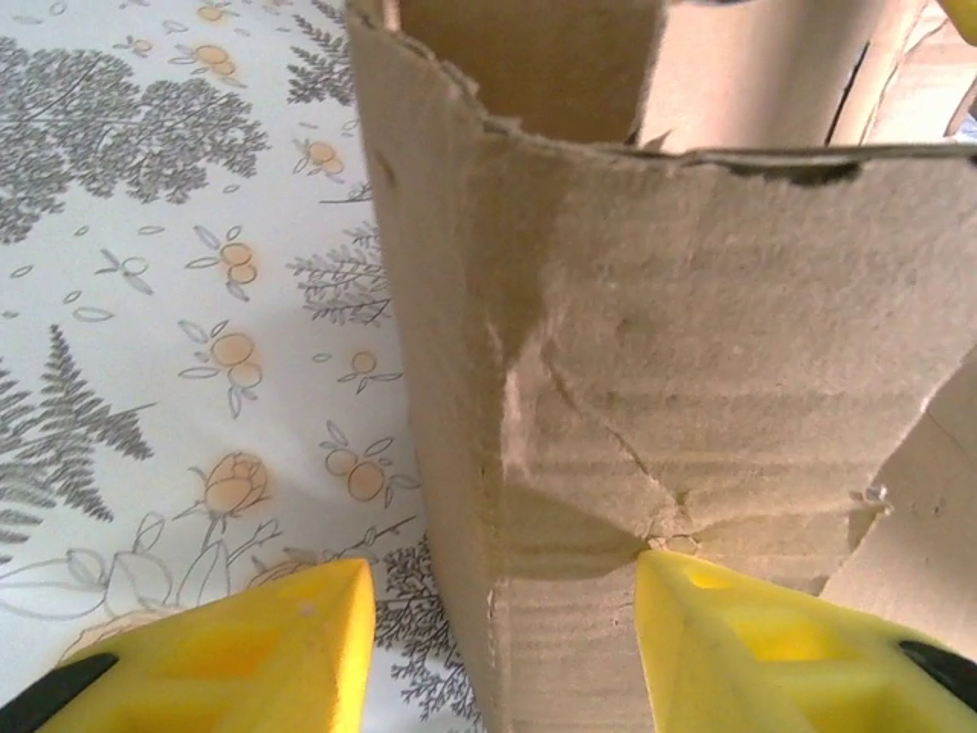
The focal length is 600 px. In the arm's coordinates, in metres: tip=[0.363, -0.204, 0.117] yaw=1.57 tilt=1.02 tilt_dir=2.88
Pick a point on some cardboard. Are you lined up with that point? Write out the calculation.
Cardboard: pixel (680, 351)
Where the gripper would land if it went straight down: (373, 639)
Error right in the picture ≈ 0.006 m
Error up in the picture ≈ 0.021 m
Picture right, in the arm's axes = (cos(yaw), sin(yaw)) = (cos(1.57), sin(1.57)) = (0.001, 1.000)
Picture up, in the arm's axes = (-sin(yaw), cos(yaw)) = (-1.000, 0.001)
Move = error right * picture right + error up * picture up = 0.006 * (0.001, 1.000) + 0.021 * (-1.000, 0.001) = (-0.021, 0.006) m
Goal = tip + move = (0.363, -0.204) + (-0.021, 0.006) = (0.342, -0.198) m
Distance to move = sqrt((-0.021)^2 + 0.006^2) = 0.022 m
Lined up (within 0.02 m)? 0.022 >= 0.02, so no
